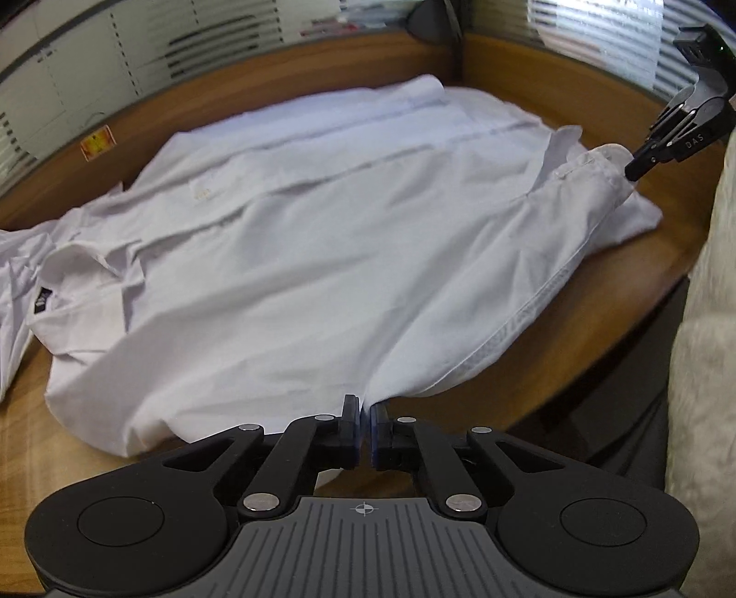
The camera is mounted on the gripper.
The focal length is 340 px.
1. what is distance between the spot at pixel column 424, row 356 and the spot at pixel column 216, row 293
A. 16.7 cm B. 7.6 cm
A. 16.7 cm
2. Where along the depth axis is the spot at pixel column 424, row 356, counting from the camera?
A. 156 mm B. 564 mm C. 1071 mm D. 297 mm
A. 156 mm
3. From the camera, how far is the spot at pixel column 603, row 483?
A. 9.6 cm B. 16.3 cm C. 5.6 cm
C. 5.6 cm
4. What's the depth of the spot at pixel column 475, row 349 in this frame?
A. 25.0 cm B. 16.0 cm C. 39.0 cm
B. 16.0 cm
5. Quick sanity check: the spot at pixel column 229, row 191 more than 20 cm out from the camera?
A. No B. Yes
B. Yes
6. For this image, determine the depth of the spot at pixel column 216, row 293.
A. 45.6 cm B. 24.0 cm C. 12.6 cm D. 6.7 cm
B. 24.0 cm
